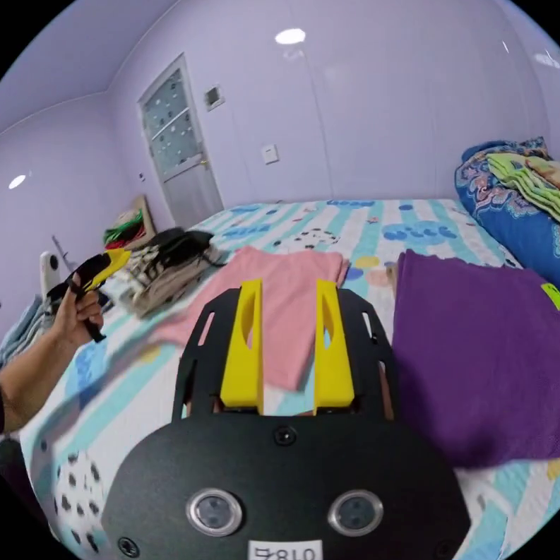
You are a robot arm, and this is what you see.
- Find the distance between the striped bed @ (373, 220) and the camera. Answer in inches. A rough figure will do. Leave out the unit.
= 23
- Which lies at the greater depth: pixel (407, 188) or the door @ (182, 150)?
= door @ (182, 150)
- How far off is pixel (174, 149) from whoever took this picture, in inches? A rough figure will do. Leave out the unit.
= 49
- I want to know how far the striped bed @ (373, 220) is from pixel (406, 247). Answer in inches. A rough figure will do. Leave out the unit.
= 8
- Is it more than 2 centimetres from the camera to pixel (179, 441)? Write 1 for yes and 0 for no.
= 1
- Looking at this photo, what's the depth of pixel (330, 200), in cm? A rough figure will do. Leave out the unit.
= 91
